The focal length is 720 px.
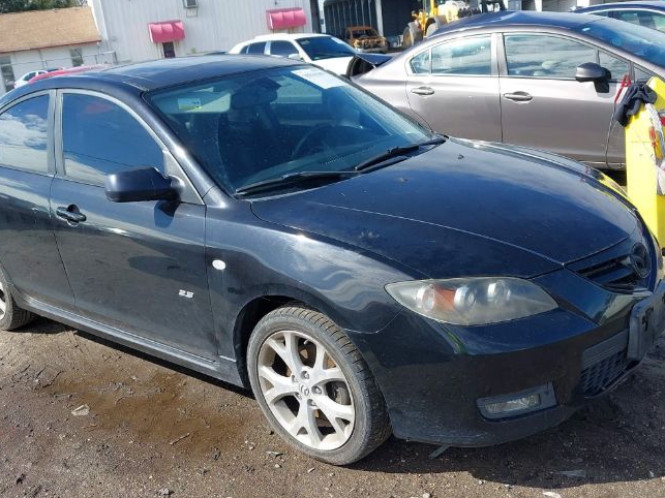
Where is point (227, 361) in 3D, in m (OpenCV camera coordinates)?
(-0.50, 0.53, 3.40)

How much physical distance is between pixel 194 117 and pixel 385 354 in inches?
65.6

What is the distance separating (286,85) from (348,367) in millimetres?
1924

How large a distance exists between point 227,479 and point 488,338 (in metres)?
1.35

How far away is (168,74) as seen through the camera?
3.95 metres

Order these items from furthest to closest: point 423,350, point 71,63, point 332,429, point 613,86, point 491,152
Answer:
point 71,63
point 613,86
point 491,152
point 332,429
point 423,350

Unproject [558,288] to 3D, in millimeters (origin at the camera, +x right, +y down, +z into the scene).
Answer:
(865, 153, 2773)

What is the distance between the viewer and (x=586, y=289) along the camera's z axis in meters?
2.83

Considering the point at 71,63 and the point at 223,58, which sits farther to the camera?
the point at 71,63

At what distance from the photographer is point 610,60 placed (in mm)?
6553

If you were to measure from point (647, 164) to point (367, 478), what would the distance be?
3262 millimetres

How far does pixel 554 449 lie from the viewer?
10.2 feet

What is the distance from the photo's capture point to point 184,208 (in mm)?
3400

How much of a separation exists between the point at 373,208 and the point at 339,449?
41.3 inches

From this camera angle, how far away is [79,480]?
3.29 meters

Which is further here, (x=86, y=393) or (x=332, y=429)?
(x=86, y=393)

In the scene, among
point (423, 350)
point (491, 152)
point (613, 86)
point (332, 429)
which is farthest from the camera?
point (613, 86)

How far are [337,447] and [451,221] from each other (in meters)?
1.08

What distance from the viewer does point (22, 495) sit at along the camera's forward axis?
3.23 m

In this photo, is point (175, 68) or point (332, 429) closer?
point (332, 429)

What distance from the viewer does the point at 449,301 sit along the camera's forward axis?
2.70 meters

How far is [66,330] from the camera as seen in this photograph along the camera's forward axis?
5.13m

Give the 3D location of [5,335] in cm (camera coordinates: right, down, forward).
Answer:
(-238, 63, 514)
